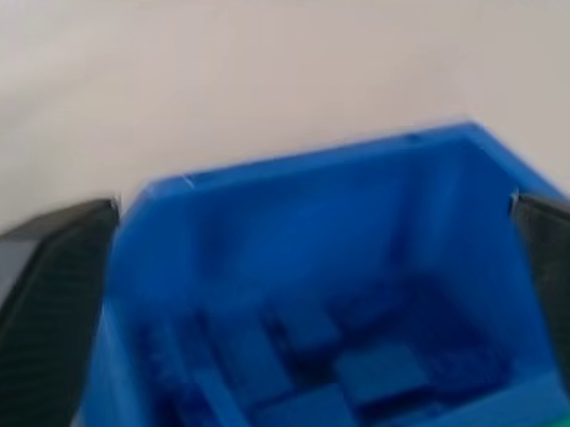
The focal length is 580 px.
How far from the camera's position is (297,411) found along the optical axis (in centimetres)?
20.5

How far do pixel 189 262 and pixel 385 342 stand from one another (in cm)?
8.5

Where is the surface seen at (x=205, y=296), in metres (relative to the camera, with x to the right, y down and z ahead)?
(-0.031, 0.032, 0.227)

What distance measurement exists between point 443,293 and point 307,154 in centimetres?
9.8

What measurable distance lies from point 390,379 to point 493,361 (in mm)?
45

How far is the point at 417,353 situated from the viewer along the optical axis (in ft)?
0.751

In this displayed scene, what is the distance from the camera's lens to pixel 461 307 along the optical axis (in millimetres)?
257

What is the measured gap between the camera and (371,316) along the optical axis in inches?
9.83

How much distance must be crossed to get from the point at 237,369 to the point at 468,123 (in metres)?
0.136

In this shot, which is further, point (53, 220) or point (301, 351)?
point (301, 351)

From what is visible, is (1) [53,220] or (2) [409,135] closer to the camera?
(1) [53,220]

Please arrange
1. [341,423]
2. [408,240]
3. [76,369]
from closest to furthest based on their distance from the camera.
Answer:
[76,369], [341,423], [408,240]

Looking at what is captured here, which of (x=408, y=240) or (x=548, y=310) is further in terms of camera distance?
(x=408, y=240)

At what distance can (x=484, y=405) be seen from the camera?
0.145 metres

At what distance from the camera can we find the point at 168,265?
21.1 centimetres

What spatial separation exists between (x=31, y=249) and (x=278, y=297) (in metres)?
0.176

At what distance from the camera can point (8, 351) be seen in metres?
0.063

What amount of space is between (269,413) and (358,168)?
0.093 m

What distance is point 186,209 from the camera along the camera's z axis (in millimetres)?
200

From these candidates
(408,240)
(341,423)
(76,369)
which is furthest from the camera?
(408,240)

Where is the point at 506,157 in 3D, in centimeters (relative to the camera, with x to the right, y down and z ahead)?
(9.0, -2.3, 23.2)

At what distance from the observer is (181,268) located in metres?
0.214

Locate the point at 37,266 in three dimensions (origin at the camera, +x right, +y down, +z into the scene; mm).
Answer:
(-30, 6, 70)
